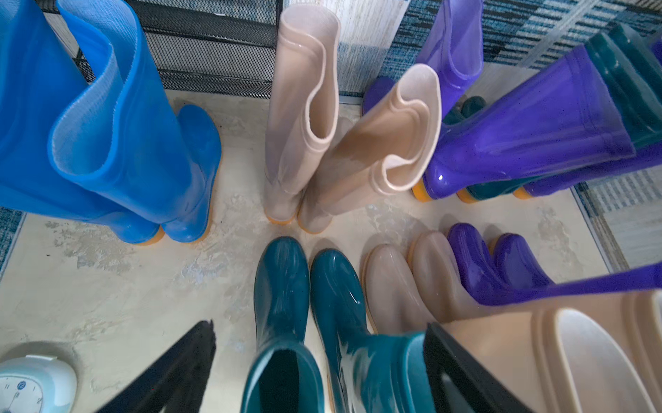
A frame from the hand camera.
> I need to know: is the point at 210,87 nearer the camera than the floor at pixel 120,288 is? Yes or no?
no
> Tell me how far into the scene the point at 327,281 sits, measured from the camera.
37 cm
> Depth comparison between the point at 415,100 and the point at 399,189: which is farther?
the point at 415,100
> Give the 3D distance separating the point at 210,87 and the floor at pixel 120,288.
38 cm
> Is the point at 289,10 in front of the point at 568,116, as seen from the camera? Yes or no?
yes
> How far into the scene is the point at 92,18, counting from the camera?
17 cm
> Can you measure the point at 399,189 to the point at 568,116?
32 cm
